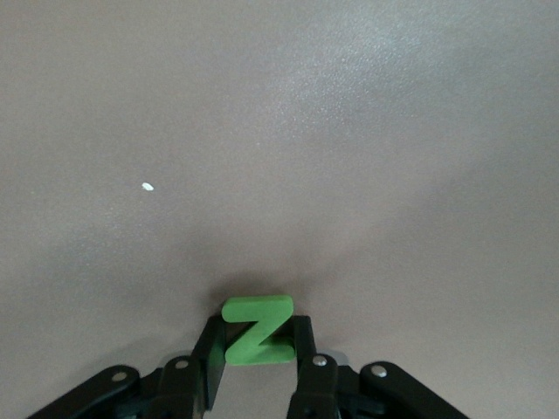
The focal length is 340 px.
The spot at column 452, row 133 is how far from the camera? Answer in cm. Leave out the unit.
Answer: 15.2
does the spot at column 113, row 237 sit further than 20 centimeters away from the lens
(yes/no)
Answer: no
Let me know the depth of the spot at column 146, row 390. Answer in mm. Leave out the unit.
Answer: 109
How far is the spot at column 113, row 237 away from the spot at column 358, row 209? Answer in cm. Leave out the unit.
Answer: 11.2
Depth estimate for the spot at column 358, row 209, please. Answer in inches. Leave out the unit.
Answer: 6.1
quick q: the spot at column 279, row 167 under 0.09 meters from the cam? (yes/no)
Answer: no
